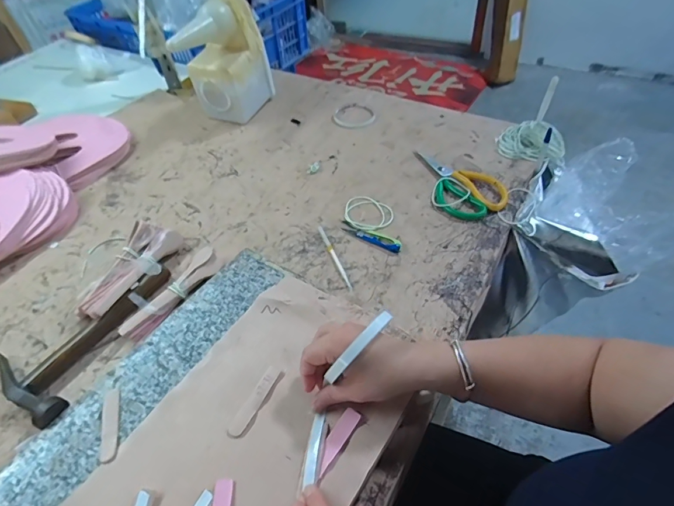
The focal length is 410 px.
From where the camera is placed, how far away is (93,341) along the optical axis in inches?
19.72

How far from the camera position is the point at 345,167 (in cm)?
70.7

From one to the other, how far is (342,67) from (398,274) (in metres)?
2.246

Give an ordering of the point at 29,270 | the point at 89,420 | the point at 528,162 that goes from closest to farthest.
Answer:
the point at 89,420, the point at 29,270, the point at 528,162

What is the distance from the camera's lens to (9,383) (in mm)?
453

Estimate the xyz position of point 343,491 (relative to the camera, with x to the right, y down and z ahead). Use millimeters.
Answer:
(6, 215, 366)

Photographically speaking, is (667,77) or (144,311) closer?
(144,311)

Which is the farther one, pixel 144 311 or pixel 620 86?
pixel 620 86

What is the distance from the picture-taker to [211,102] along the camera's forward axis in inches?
30.99

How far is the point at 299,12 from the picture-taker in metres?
1.118

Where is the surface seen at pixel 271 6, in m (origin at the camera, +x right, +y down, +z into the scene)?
(-0.171, -0.645, 1.064)

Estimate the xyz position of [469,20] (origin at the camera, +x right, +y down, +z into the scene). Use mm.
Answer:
(778, -1359, 2379)

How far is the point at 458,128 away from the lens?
2.500ft

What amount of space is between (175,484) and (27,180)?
52.8cm

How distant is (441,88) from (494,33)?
432 millimetres

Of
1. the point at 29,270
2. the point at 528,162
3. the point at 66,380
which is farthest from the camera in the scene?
the point at 528,162

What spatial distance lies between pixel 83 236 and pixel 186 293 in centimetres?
22.5

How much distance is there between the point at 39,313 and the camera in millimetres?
541

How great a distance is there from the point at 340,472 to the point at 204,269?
311mm

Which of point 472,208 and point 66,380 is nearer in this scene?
point 66,380

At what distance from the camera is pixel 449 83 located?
214.9 centimetres

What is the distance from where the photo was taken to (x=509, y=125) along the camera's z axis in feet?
2.371

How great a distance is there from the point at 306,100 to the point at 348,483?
28.42 inches
